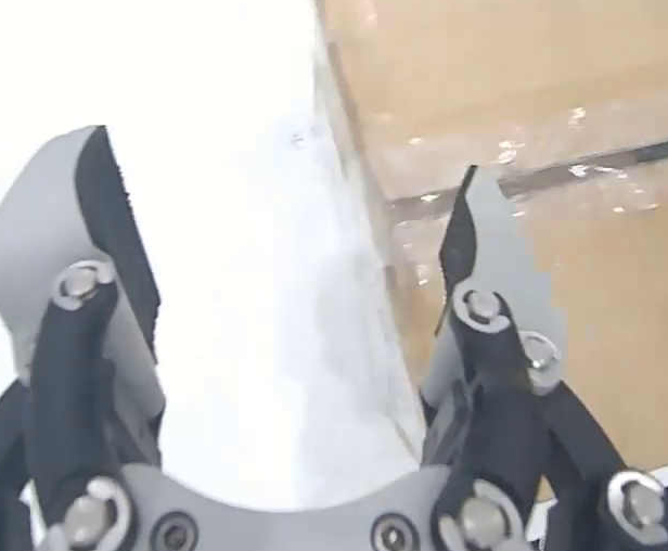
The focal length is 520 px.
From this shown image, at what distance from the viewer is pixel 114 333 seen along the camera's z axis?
0.281 feet

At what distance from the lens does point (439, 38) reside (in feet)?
0.738

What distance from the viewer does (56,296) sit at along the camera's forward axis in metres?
0.084

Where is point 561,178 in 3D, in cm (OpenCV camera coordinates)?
(9.5, -4.0, 22.0)

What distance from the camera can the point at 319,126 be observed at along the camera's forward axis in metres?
0.388

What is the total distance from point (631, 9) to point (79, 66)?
0.379 meters

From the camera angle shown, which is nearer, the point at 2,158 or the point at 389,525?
the point at 389,525

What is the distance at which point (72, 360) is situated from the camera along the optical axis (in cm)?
7.7

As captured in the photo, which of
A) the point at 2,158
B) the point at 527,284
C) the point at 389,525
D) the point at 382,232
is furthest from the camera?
the point at 2,158

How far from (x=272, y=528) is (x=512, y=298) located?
5.9 cm

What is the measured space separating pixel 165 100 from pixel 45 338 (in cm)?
34.8

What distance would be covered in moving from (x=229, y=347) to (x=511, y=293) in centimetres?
30.1

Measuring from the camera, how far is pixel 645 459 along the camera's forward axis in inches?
8.88

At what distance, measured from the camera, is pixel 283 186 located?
1.263ft

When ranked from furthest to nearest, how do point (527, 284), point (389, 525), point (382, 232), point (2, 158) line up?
point (2, 158)
point (382, 232)
point (527, 284)
point (389, 525)

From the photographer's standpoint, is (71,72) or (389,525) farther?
(71,72)

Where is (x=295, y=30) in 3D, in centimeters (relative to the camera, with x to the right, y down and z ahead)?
(-3.0, -19.5, 39.0)

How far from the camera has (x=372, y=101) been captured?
222 mm

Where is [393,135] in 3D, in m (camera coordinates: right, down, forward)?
(0.026, -0.060, 0.220)

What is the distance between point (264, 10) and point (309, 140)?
0.387 feet

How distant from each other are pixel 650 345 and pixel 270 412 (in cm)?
24.1

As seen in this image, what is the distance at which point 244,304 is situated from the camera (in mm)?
381

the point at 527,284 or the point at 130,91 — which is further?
the point at 130,91
